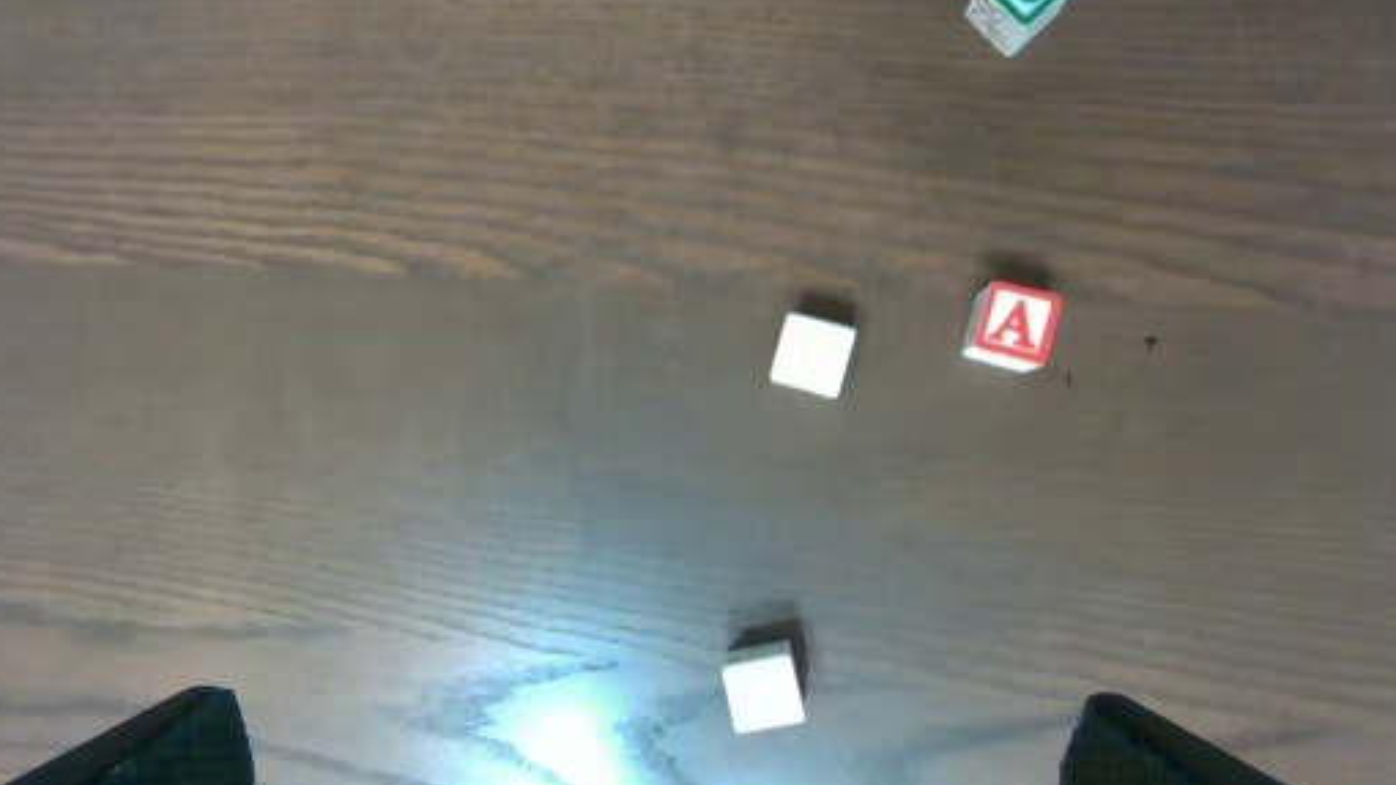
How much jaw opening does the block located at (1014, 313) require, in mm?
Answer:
33mm
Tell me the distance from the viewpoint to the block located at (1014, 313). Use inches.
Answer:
14.6in
